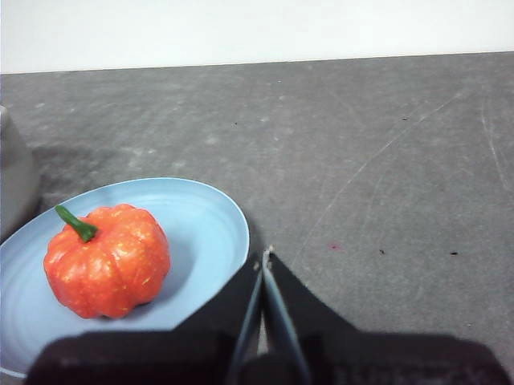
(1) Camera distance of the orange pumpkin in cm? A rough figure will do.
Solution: 23 centimetres
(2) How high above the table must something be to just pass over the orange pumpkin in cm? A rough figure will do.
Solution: 7 centimetres
